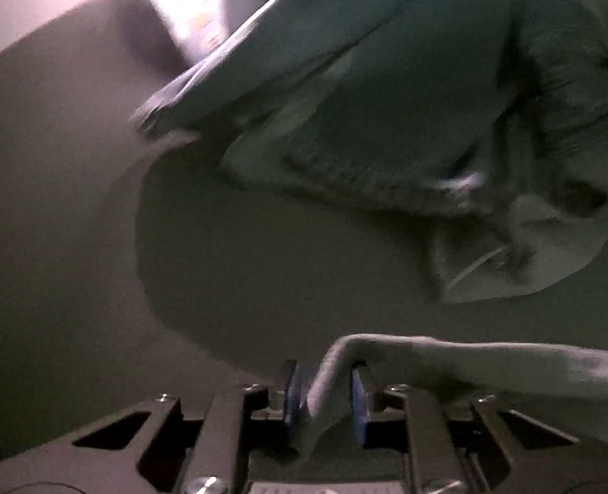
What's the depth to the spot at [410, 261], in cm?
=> 23.8 centimetres
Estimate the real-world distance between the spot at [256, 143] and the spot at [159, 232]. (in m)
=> 0.075 metres
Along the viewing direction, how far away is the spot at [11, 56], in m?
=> 0.272 metres
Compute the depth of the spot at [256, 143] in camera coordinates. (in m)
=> 0.230 metres
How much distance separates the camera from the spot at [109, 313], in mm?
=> 191 millimetres
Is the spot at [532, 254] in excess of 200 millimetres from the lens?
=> Yes
